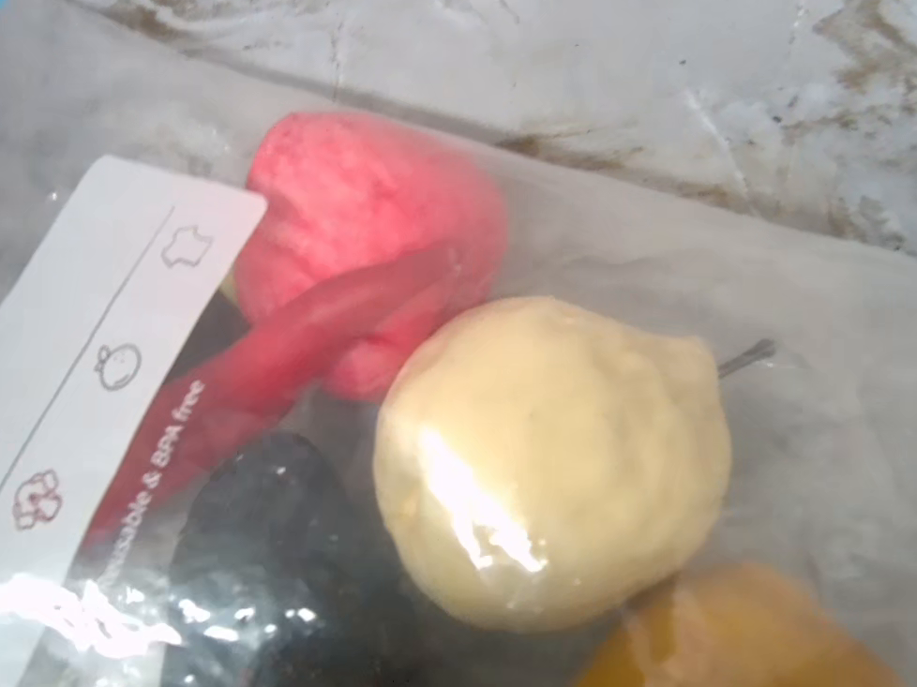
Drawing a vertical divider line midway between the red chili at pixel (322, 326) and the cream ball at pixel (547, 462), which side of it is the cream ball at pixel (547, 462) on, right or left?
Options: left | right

right

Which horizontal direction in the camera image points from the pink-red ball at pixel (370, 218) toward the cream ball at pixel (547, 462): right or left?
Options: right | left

right

